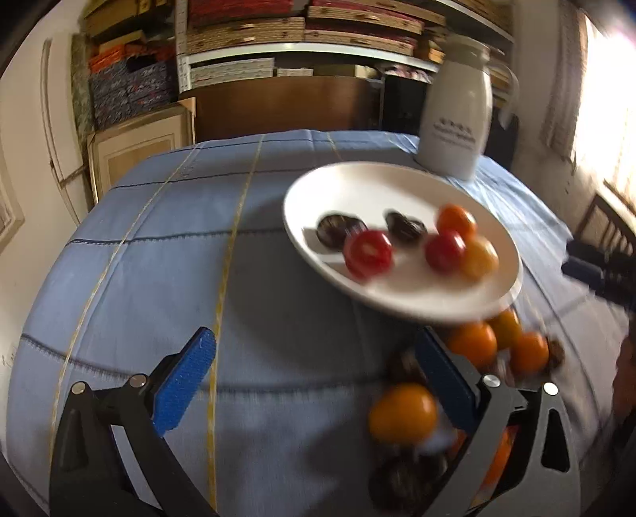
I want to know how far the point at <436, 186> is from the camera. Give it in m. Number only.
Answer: 0.306
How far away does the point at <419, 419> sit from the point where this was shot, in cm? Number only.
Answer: 9.8
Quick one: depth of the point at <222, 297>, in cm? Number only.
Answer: 19.3
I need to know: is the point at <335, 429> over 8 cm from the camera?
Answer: yes
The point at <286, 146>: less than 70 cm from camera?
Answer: yes
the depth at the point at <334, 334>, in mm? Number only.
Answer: 173
